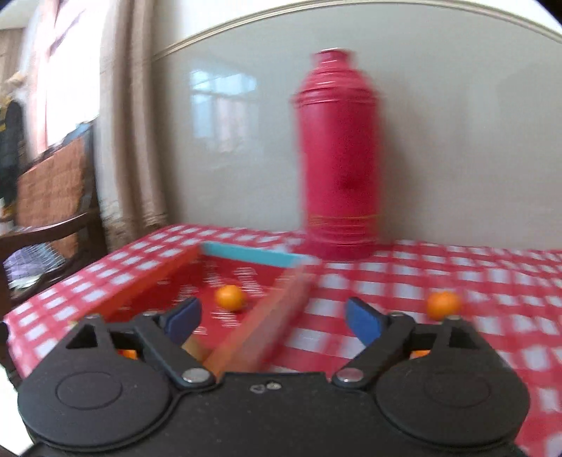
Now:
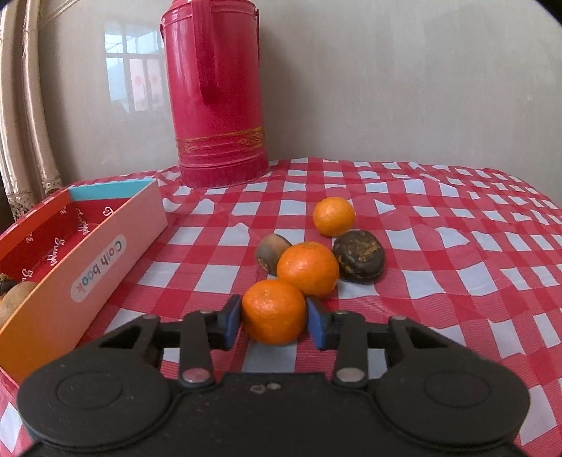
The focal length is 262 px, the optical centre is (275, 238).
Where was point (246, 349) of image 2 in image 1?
hidden
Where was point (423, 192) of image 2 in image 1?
[507, 281]
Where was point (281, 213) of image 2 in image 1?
[399, 295]
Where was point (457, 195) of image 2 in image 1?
[531, 283]
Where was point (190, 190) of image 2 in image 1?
[317, 261]
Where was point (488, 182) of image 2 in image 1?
[555, 265]
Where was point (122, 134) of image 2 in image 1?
[239, 190]
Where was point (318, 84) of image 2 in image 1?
[426, 171]
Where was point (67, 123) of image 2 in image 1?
[181, 166]
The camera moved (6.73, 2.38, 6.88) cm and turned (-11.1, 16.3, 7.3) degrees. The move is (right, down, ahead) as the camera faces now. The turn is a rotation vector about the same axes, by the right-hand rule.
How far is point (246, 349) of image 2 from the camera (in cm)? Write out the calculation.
Match in image 1: hidden, so can't triangulate
Depth ≈ 14.6 cm
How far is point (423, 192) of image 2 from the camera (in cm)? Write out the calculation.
Match in image 1: (507, 281)
Lens distortion: too large to triangulate
Depth ≈ 31.2 cm
